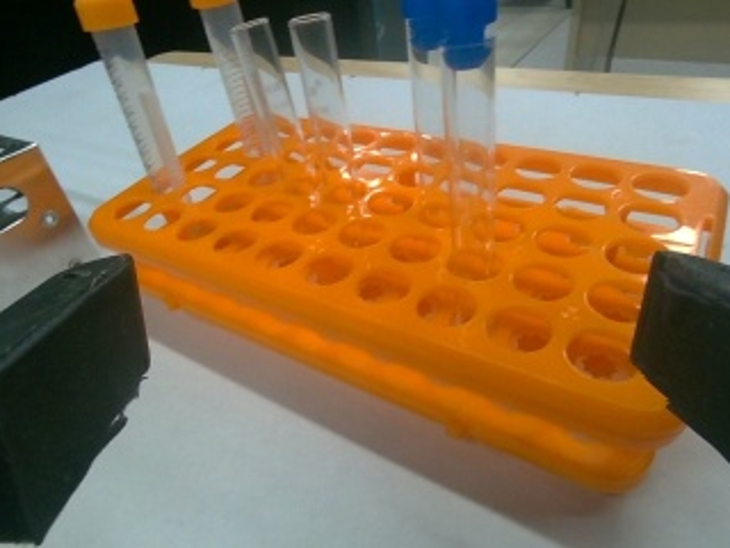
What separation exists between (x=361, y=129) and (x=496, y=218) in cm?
10.1

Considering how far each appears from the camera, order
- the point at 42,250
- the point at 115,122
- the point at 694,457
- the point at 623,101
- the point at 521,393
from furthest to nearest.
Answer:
the point at 115,122 → the point at 623,101 → the point at 42,250 → the point at 694,457 → the point at 521,393

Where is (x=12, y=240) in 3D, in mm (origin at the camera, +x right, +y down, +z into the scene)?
(-174, -16, 238)

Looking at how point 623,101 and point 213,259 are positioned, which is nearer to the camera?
point 213,259

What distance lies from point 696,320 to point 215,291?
0.16m

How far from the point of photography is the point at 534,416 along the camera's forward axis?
13.5 centimetres

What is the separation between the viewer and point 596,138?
0.32 meters

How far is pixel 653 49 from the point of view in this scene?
1310 mm

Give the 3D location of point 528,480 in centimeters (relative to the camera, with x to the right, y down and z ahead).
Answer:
(5.1, 6.5, 15.6)

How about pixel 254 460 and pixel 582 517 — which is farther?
pixel 254 460

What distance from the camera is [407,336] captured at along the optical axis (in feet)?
0.48

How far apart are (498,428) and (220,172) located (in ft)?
0.59

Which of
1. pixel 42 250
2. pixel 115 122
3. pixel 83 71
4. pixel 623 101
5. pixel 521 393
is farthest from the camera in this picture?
pixel 83 71

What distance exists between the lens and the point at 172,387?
20.3cm

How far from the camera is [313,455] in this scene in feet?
0.56

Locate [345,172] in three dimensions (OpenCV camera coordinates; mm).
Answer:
(-9, -44, 216)

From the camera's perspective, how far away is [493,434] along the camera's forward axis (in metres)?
0.15

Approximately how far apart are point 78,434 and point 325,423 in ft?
0.39

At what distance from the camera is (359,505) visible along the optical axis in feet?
0.51

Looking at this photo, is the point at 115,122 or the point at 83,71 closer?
the point at 115,122

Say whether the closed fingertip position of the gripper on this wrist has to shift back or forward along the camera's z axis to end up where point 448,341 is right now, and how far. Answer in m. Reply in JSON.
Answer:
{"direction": "forward", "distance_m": 0.029}

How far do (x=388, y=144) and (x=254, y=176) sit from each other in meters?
0.07

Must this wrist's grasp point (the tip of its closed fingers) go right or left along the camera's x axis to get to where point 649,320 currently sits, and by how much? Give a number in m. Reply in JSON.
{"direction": "right", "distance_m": 0.041}

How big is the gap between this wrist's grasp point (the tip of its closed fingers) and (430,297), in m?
0.05

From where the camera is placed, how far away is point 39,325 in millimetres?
63

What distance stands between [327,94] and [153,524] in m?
0.16

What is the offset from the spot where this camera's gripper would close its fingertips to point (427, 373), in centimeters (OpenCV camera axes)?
(1.3, 2.1, 3.6)
